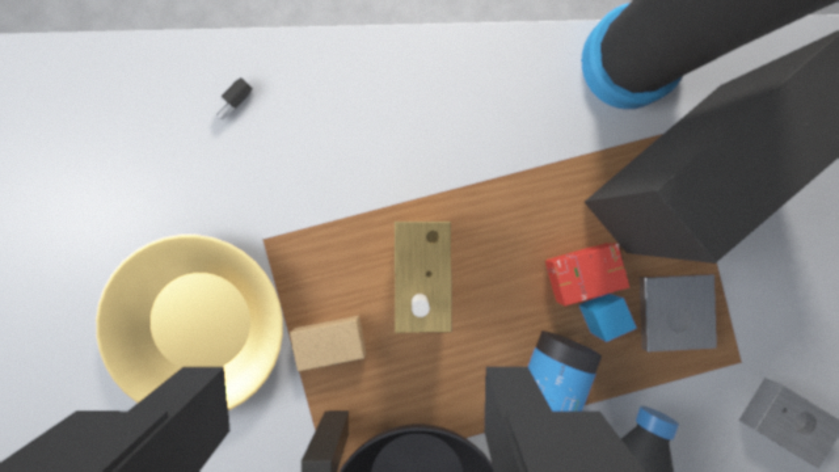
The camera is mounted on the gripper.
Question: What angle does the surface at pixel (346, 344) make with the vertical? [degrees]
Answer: 90 degrees

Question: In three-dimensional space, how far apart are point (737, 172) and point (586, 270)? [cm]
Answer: 12.8cm

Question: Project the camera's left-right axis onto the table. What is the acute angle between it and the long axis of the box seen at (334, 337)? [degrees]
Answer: 11 degrees

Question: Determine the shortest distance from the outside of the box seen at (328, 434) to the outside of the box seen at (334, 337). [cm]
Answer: 4.6cm

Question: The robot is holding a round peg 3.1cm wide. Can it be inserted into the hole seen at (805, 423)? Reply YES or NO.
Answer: NO

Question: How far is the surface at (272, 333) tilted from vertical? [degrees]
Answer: 62 degrees

